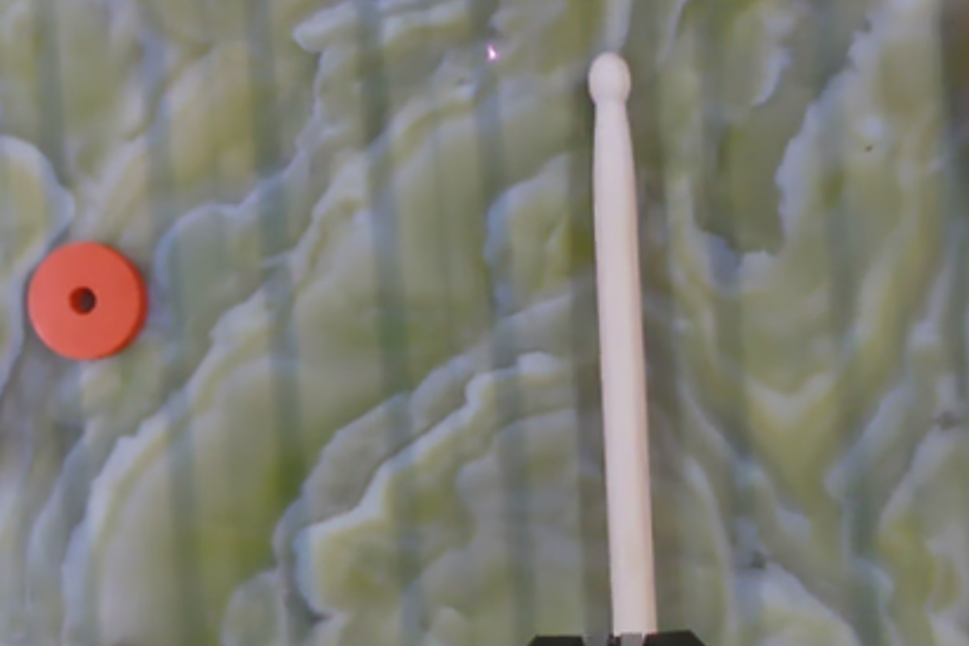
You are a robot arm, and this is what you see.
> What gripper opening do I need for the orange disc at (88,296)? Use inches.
Roughly 1.7 in.
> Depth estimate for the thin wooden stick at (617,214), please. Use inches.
Looks like 14.5 in.
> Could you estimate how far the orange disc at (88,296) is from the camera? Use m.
Roughly 0.390 m from the viewpoint.
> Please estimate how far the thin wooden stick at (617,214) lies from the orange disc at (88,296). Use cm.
approx 19.5 cm
